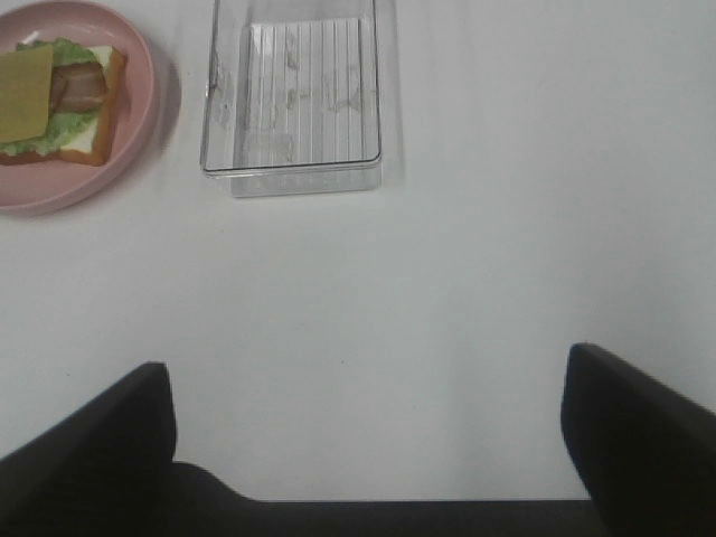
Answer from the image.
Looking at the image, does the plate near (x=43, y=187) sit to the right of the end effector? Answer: no
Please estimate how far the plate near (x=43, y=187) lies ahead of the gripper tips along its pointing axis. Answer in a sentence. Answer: Along where the gripper points, the separation between its tips and the plate near (x=43, y=187) is 34.7 cm.
